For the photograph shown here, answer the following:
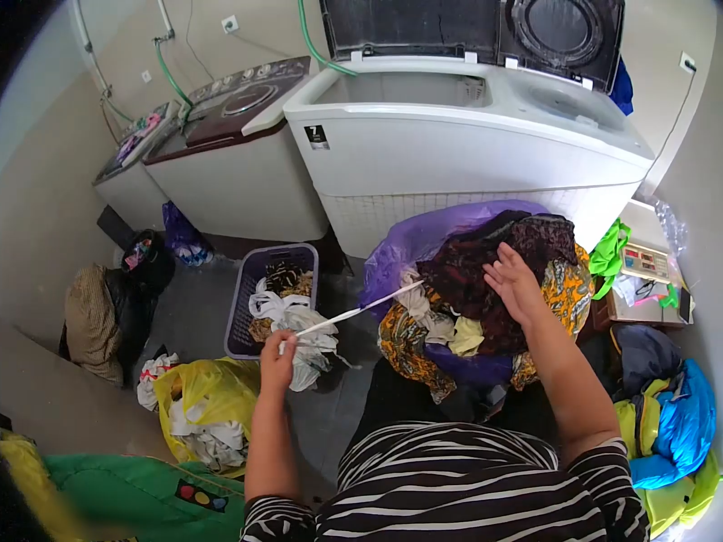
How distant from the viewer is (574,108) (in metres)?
0.483

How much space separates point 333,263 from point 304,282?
0.940 ft

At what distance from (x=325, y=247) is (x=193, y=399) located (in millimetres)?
1008

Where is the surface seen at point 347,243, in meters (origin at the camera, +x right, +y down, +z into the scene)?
(-0.057, -0.108, 1.105)

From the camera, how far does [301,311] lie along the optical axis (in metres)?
1.035

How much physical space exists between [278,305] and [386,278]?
2.465ft

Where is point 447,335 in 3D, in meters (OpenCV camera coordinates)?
(0.180, 0.135, 0.554)

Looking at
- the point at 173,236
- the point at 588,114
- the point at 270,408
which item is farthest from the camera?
the point at 173,236

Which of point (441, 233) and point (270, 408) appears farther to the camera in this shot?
point (441, 233)

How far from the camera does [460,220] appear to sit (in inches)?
21.63

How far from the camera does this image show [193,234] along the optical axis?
1.558 metres

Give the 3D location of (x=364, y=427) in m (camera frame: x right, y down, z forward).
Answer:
(-0.001, 0.342, 0.539)

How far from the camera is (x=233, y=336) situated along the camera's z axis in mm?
1149

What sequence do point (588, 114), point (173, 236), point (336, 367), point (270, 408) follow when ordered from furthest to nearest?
point (173, 236)
point (336, 367)
point (588, 114)
point (270, 408)

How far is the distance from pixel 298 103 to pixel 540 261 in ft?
2.197

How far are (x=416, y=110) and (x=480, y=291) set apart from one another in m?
0.396

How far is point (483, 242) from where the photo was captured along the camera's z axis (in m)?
0.474

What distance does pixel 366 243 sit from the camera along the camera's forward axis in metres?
1.027

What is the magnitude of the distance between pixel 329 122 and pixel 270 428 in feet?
2.127

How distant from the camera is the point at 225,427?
0.830 metres

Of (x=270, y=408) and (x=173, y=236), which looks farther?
(x=173, y=236)

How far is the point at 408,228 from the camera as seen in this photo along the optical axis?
2.060 ft
